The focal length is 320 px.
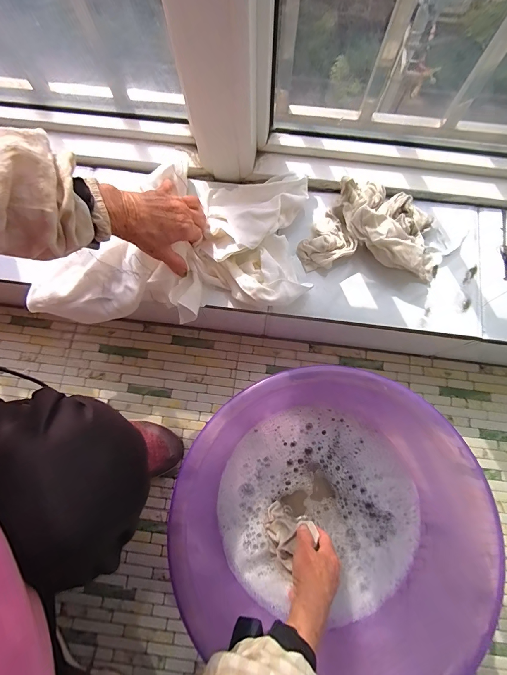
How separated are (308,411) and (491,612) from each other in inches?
12.36

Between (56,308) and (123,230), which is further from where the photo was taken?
(56,308)

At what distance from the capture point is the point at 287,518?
47.5cm

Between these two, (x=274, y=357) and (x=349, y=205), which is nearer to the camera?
(x=349, y=205)

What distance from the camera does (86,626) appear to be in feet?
1.554

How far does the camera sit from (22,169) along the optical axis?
249 mm

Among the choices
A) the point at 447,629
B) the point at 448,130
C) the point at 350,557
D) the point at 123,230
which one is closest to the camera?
the point at 123,230

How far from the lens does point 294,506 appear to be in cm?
48.7

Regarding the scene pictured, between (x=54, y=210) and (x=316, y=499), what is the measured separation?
495 mm

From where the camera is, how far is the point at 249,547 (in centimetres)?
46.9

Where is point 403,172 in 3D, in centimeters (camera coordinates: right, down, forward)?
(22.9, -25.3, 48.8)

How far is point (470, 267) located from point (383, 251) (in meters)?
0.142

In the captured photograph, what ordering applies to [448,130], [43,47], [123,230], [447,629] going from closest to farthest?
[123,230] < [447,629] < [448,130] < [43,47]

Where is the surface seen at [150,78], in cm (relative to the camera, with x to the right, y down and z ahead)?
(-13.8, -34.9, 42.9)

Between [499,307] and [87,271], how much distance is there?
0.580m

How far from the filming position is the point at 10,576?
16.2 cm

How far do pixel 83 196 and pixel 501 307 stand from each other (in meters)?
0.540

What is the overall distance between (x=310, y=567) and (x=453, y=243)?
478 mm

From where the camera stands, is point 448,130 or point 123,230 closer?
point 123,230

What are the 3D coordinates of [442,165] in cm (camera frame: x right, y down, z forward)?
(28.5, -26.0, 48.2)

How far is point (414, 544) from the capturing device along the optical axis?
1.536 feet

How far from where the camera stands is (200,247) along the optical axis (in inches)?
17.54

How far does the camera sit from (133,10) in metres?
0.355
